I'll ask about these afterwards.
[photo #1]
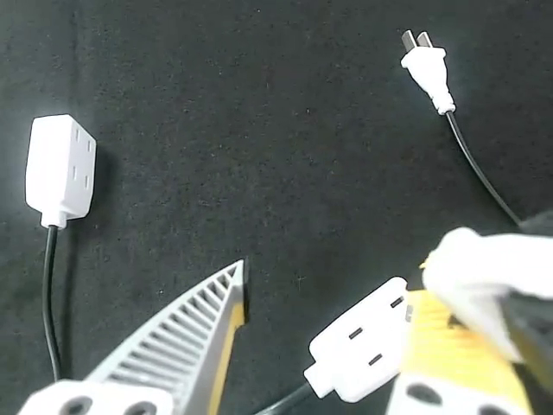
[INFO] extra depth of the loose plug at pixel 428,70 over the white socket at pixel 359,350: 78mm
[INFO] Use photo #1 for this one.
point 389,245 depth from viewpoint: 201mm
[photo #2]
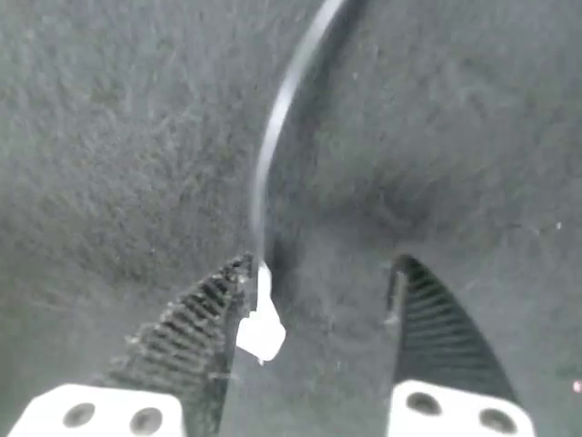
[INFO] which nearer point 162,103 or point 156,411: Point 156,411
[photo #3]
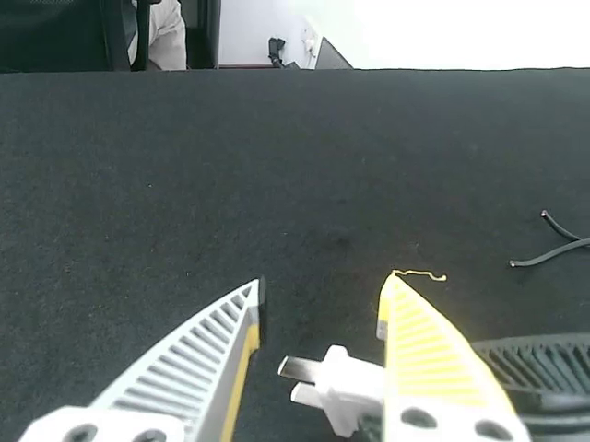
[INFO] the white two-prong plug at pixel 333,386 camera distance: 114mm
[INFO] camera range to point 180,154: 329mm
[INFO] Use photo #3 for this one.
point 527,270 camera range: 303mm
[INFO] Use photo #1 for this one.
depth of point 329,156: 226mm
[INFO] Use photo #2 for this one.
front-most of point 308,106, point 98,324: Point 308,106
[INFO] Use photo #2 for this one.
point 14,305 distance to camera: 172mm
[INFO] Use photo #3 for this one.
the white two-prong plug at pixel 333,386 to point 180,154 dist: 254mm
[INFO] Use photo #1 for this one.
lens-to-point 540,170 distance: 214mm
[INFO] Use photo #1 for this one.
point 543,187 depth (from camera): 209mm
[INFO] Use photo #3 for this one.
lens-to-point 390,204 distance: 326mm
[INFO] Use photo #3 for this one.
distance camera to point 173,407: 78mm
